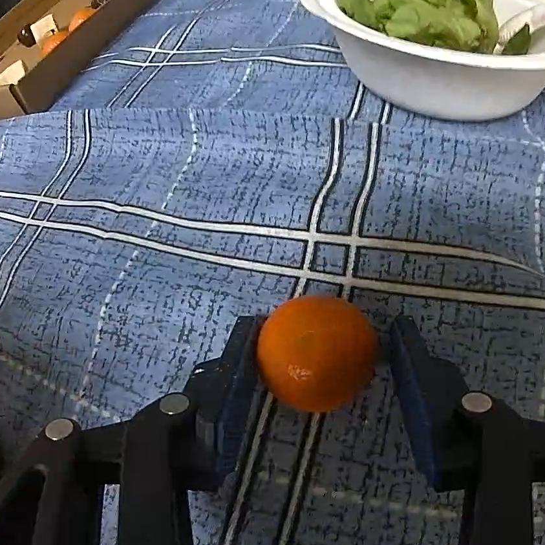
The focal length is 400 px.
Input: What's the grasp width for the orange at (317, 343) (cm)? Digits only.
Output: 3.2
